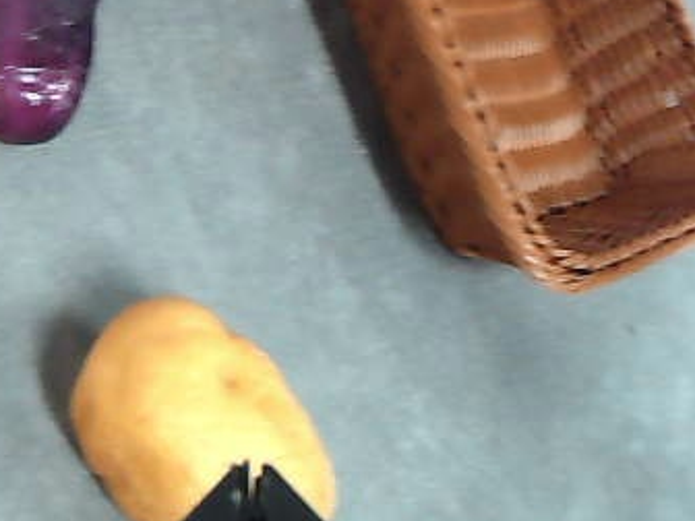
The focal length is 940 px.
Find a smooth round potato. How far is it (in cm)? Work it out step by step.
Position in the image: (178, 400)
Edge pixels: (107, 489), (282, 378)
Span in pixels = √((282 − 107)² + (489 − 378)²) = 207 px
Real span ≈ 5.9 cm
Distance from the camera = focal length × real span ÷ span in pixels = 940 × 5.9 ÷ 207 = 26.8 cm
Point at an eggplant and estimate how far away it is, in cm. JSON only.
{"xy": [25, 38], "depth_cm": 27.7}
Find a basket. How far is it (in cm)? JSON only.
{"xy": [573, 145], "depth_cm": 47.8}
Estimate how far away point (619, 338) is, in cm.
46.1
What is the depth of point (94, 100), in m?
0.33
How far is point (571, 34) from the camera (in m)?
0.49
